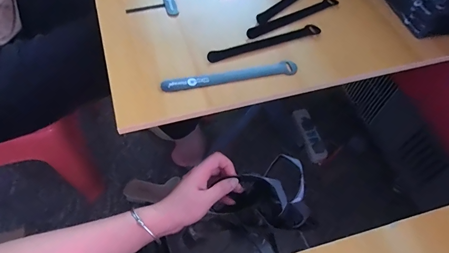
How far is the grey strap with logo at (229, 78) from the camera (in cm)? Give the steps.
Edge pixels: (160, 86), (296, 66)
Physical size ≈ 19.7 cm
Size in pixels = √((296 − 160)² + (86 − 66)²) = 137 px
Focal length ≈ 320 px
Distance from the camera = focal length × physical size ÷ size in pixels = 320 × 19.7 ÷ 137 = 46.0 cm
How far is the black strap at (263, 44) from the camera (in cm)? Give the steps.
Edge pixels: (207, 58), (318, 28)
Physical size ≈ 18.4 cm
Size in pixels = √((318 − 207)² + (58 − 28)²) = 115 px
Distance from the camera = focal length × physical size ÷ size in pixels = 320 × 18.4 ÷ 115 = 51.2 cm
